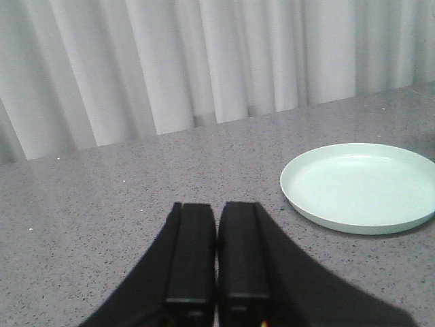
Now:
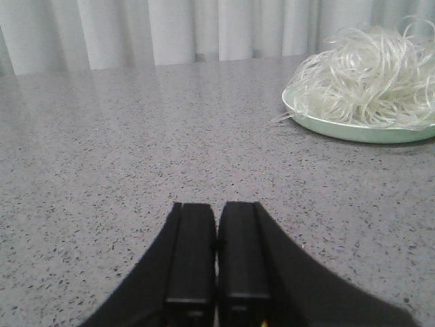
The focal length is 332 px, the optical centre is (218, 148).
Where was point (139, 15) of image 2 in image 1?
[137, 91]
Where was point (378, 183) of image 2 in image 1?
[378, 287]
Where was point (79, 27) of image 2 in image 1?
[83, 110]
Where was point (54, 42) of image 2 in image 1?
[61, 126]
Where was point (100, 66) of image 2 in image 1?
[106, 142]
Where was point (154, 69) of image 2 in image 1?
[157, 137]
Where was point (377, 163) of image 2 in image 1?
[376, 258]
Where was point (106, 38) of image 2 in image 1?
[109, 117]
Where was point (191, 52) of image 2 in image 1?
[189, 118]
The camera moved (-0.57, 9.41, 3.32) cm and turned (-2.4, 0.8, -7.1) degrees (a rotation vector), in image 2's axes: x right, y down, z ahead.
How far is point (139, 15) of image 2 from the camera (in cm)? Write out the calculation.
In image 1: (137, 91)
Lens distortion: small
With the camera's turn undone = (137, 91) rotated by (2.4, -0.8, 7.1) degrees = (140, 66)
Disparity in y = 66 - 15 = 51 px
Pixels from centre = 66 - 148 = -82 px
Depth = (focal length · move down - pixels from centre · move ahead) / disparity = (332 · 9.41 - (-82) · 3.32) / 51 = (3124.12 - (-272.24)) / 51 = 3396.36 / 51 = 66.6 cm
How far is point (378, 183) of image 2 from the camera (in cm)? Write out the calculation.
In image 1: (378, 287)
Lens distortion: small
With the camera's turn undone = (378, 287) rotated by (2.4, -0.8, 7.1) degrees = (353, 288)
Disparity in y = 288 - 183 = 105 px
Pixels from centre = 288 - 148 = 140 px
Depth = (focal length · move down - pixels from centre · move ahead) / disparity = (332 · 9.41 - 140 · 3.32) / 105 = (3124.12 - 464.8) / 105 = 2659.32 / 105 = 25.3 cm
